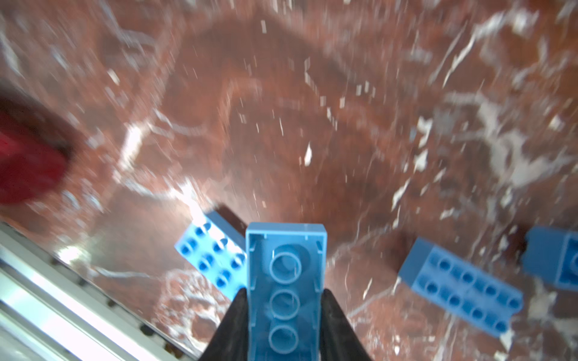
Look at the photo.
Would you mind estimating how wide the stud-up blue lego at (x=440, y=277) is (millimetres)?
32 millimetres.

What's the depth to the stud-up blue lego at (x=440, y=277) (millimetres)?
135 millimetres.

